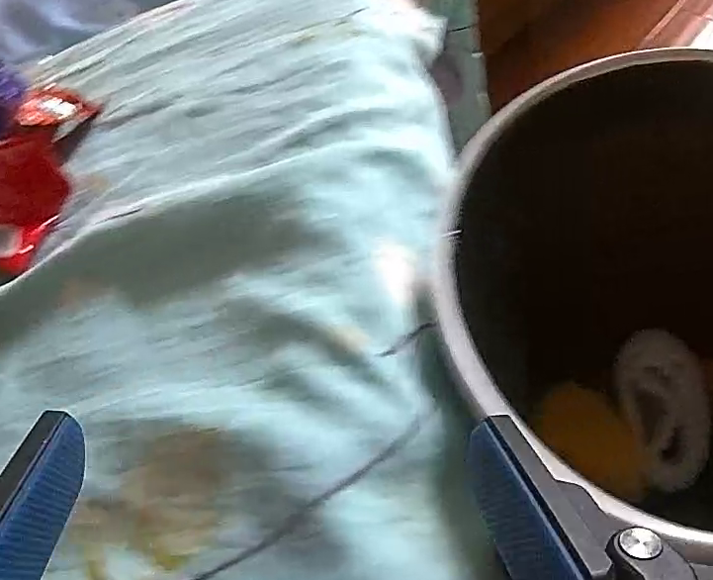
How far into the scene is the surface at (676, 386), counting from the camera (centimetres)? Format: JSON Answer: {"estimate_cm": 27.6}
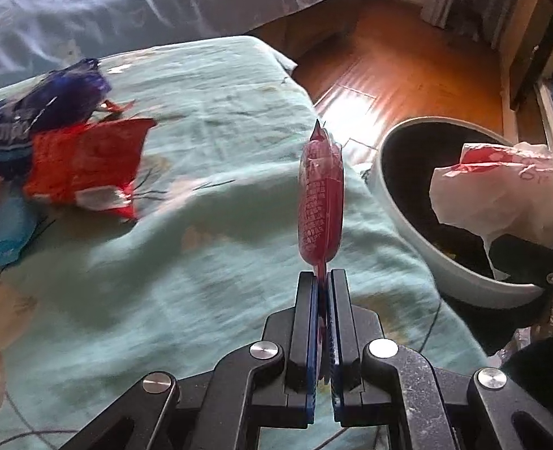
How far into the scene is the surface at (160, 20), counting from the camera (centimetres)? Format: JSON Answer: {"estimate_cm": 53.6}
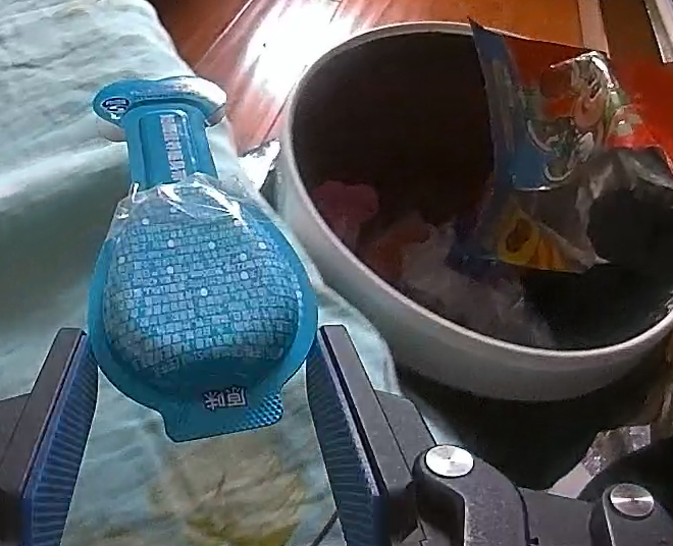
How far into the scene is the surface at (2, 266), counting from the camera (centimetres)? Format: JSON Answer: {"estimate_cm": 17.0}
